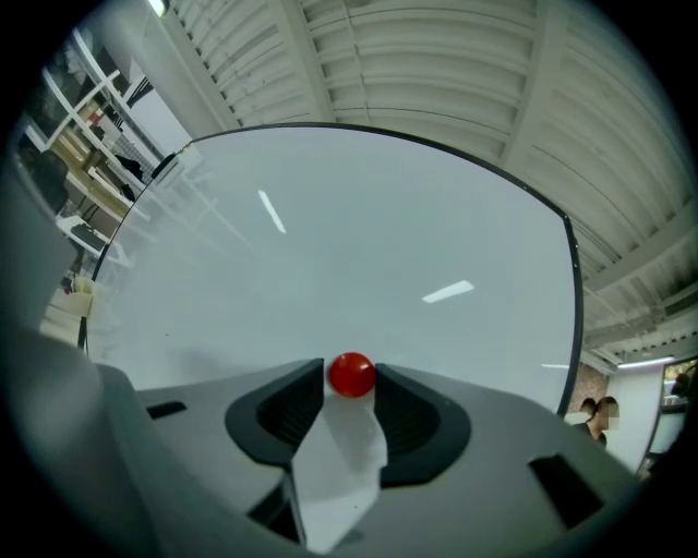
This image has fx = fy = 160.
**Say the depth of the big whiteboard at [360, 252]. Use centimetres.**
I'd say 14.0 cm.

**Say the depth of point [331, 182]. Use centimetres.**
I'd say 17.7 cm.

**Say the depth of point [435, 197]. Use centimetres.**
I'd say 15.6 cm.

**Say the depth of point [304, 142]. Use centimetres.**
I'd say 22.3 cm.

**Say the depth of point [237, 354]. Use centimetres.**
I'd say 11.8 cm.

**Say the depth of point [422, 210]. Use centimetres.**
I'd say 15.1 cm.

